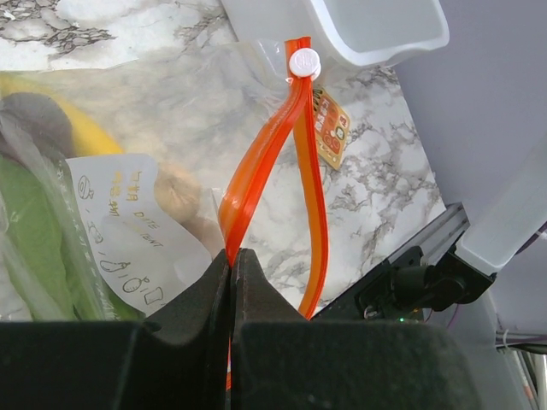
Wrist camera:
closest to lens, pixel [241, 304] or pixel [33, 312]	Pixel [241, 304].
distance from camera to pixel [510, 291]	0.78 m.
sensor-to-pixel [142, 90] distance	0.38 m.
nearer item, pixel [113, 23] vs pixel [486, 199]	Pixel [113, 23].
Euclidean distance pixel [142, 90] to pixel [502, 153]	0.65 m.
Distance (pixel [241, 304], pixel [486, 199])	0.80 m.
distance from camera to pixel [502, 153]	0.71 m.
